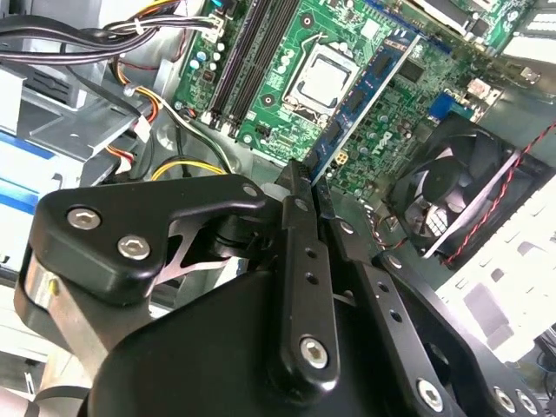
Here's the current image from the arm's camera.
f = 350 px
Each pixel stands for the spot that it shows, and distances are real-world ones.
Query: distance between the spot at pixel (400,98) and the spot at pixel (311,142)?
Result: 9.3 cm
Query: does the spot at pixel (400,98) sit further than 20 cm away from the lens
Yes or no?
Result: yes
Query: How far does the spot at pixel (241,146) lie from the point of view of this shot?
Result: 35.6 cm
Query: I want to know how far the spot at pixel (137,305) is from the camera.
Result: 7.5 cm
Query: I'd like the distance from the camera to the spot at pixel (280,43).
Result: 29.9 cm
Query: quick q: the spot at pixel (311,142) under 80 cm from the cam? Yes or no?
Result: yes
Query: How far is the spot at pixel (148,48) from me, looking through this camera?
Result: 31.5 cm
